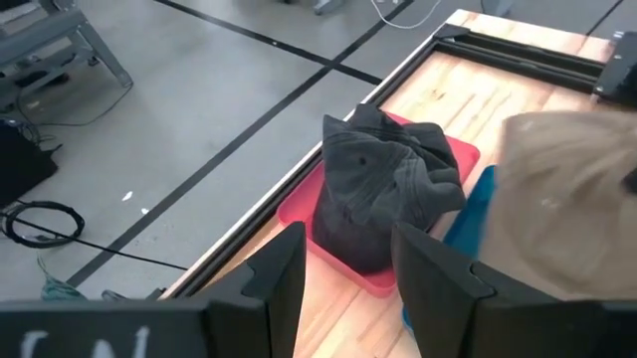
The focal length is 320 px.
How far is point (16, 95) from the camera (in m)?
2.193
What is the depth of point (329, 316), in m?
0.413
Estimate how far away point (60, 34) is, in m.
2.084
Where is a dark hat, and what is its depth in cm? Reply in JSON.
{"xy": [392, 179], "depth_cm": 39.3}
